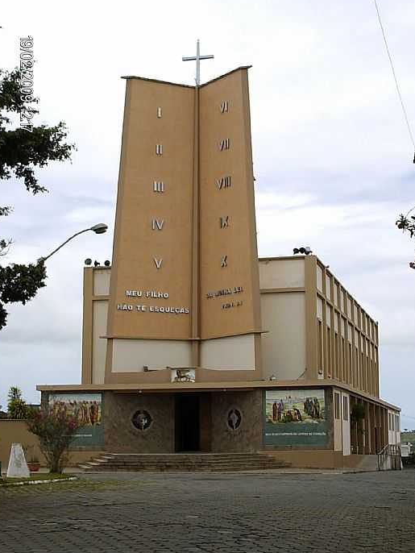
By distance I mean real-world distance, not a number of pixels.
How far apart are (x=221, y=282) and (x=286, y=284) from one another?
11.9 feet

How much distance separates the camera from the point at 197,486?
2295cm

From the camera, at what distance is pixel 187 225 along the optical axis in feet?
146

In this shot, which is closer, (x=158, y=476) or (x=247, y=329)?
(x=158, y=476)

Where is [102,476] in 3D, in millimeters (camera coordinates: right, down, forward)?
(-3637, 6924, 30431)

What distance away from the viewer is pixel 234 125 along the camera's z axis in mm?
43372

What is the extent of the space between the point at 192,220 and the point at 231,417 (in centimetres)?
1044

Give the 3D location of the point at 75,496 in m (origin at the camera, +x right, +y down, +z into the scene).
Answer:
(-2.90, 4.82, 19.26)

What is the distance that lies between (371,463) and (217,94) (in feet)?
70.8

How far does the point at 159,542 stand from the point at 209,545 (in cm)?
69

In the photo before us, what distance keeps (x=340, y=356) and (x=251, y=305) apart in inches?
554

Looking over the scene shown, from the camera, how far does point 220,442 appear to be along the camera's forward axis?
40718mm

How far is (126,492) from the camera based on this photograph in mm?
20027

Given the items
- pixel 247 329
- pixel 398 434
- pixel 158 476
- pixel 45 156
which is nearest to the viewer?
pixel 45 156

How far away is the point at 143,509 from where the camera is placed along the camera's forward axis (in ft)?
51.0

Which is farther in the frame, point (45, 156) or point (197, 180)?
point (197, 180)

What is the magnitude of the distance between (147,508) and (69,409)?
24.7 m

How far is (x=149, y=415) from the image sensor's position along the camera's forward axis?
41943 mm

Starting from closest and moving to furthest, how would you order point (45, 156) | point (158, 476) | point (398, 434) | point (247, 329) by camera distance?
point (45, 156) → point (158, 476) → point (247, 329) → point (398, 434)

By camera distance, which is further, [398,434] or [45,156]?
[398,434]

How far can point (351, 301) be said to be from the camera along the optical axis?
2299 inches

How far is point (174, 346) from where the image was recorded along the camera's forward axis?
4393cm

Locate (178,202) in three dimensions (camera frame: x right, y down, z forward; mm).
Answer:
(-1474, -3746, 44459)
